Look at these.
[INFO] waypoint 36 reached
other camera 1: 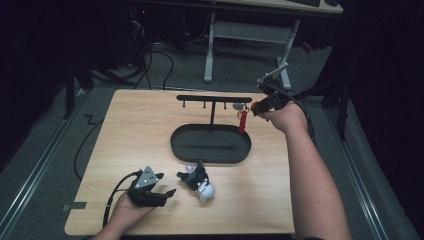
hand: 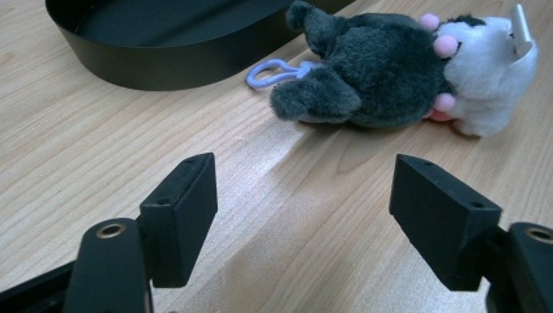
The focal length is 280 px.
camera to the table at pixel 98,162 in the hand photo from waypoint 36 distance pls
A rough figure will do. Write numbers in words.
Fifteen centimetres

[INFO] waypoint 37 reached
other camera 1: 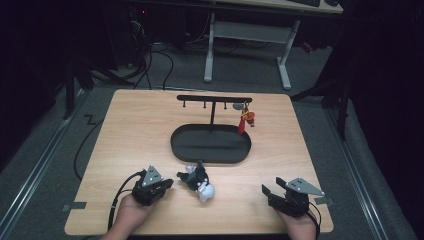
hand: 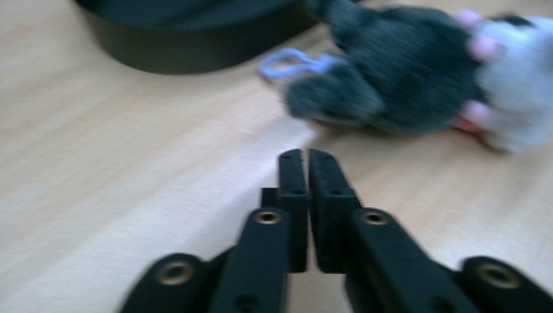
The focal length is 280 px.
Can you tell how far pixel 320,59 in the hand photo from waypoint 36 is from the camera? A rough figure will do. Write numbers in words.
Twenty centimetres

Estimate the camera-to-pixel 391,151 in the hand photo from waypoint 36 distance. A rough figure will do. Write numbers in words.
Fifteen centimetres

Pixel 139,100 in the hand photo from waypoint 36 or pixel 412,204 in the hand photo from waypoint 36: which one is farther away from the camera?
Pixel 139,100 in the hand photo from waypoint 36

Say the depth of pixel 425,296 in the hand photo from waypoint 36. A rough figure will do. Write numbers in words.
Eleven centimetres

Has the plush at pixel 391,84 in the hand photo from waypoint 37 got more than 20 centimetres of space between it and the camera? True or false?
False

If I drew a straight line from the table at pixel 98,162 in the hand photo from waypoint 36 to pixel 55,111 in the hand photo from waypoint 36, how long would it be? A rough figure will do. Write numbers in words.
Five centimetres

